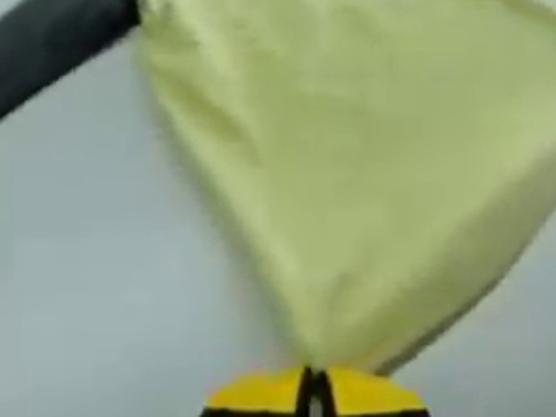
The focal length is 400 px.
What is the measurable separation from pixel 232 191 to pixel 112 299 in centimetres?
6.6

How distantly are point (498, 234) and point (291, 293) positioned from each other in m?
0.092

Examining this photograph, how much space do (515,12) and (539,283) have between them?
0.780 feet

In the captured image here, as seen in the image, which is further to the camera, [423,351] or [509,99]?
[509,99]

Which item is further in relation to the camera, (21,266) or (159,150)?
(159,150)

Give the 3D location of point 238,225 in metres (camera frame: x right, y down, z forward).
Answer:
(-0.016, 0.007, 0.159)

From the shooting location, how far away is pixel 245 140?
0.179 metres

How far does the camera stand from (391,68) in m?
0.209

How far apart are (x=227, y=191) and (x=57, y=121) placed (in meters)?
0.104

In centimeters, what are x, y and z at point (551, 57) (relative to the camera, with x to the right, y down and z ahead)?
(20.1, -11.3, 23.1)

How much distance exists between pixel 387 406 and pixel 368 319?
0.044m

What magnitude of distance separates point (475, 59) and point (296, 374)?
0.216m

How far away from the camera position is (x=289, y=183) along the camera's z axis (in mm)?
164

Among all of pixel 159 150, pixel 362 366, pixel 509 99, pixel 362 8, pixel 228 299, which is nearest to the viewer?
pixel 362 366

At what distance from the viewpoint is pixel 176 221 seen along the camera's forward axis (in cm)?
16.0

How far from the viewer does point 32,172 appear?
16.9cm

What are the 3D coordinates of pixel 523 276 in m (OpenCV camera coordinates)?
(0.108, 0.031, 0.152)

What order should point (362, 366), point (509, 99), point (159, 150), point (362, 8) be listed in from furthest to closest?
point (362, 8) → point (509, 99) → point (159, 150) → point (362, 366)

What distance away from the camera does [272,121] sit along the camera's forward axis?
0.607 feet

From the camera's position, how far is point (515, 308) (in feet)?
0.476

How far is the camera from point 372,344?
0.128 meters

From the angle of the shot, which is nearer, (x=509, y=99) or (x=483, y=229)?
(x=483, y=229)

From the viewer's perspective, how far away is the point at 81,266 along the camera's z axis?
0.485 feet
